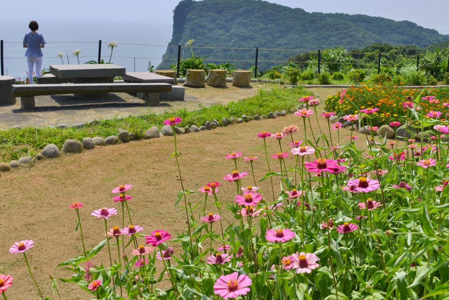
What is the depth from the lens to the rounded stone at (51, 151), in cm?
543.8
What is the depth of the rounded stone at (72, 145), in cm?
561.7
